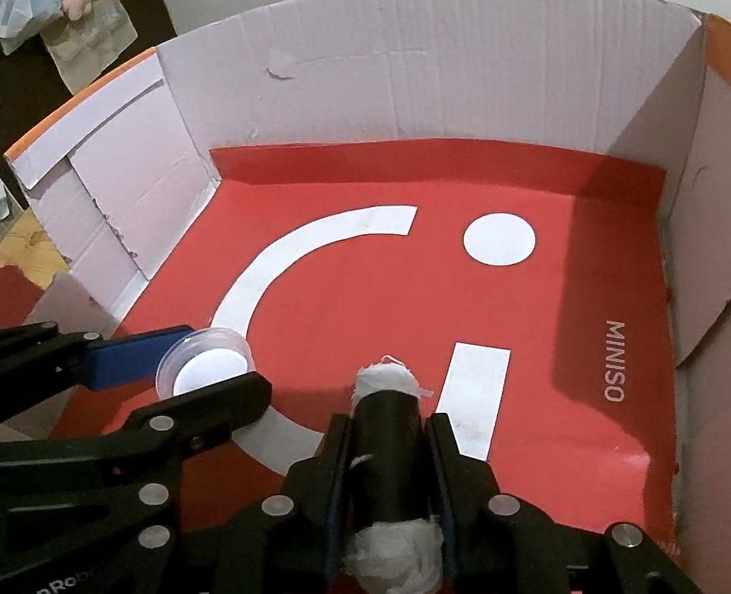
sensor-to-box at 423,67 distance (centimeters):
16.3
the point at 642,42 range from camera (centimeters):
10.8
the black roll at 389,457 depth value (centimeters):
9.1
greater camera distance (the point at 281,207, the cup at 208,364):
point at 281,207
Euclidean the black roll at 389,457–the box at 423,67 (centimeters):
16.0
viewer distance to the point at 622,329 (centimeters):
13.2
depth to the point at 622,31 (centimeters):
11.0
